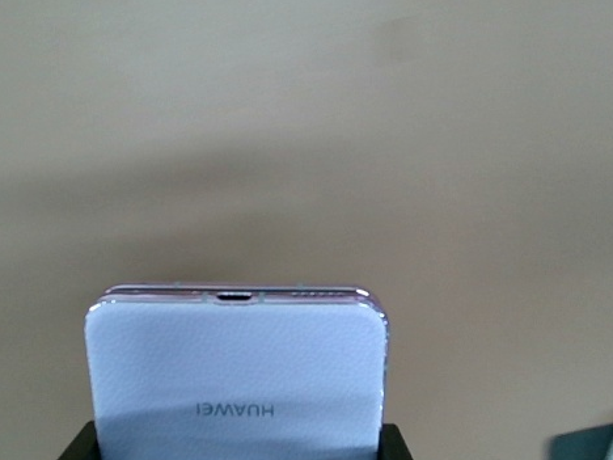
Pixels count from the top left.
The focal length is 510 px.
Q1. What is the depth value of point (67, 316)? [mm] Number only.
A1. 375

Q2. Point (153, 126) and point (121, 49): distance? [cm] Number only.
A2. 5.4

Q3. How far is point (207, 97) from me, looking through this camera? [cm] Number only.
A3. 35.5

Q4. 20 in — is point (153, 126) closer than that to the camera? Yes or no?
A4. Yes.

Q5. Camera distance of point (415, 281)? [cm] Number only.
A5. 42.6

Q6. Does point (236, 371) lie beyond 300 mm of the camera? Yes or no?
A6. No.

